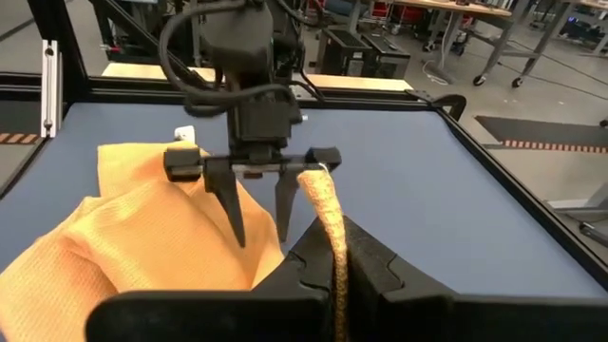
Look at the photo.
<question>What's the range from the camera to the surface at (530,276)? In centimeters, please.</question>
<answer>Somewhere near 38.7 centimeters.</answer>
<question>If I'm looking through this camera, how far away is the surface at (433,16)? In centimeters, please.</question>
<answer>The surface at (433,16) sits about 399.7 centimeters away.</answer>
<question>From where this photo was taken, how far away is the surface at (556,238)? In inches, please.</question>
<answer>That's 17.6 inches.</answer>
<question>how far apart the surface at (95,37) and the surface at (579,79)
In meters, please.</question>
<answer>~5.354 meters</answer>
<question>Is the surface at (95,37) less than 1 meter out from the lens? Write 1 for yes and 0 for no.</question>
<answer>0</answer>
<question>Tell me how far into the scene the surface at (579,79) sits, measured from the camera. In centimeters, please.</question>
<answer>381.1 centimeters, roughly.</answer>
